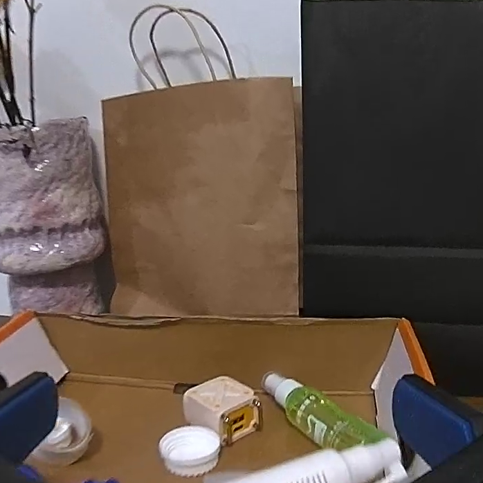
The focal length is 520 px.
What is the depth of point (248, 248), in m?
0.46
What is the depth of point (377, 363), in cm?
40.3
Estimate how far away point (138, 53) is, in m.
0.52
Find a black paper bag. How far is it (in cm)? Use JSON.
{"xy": [451, 172], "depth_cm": 36.5}
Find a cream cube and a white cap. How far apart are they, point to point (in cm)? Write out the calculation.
Cream cube: pixel (223, 411), depth ≈ 34.8 cm
White cap: pixel (189, 450), depth ≈ 33.1 cm
Difference in the image plane ≈ 3.2 cm
Depth difference = 34.8 − 33.1 = 1.7 cm
Distance = √(difference in the image plane² + depth difference²) = √(3.2² + 1.7²) = 3.6 cm
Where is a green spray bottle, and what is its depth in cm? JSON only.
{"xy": [323, 418], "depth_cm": 33.6}
